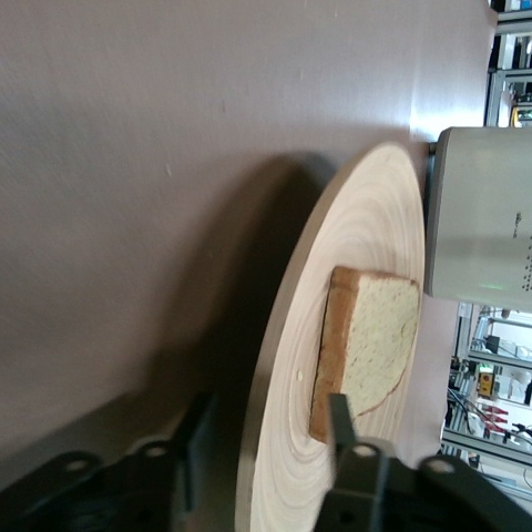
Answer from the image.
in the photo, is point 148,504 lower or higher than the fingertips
lower
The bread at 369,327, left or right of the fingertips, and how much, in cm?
right by 5.8
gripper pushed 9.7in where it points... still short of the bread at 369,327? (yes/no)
no
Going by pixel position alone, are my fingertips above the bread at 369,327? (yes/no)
no
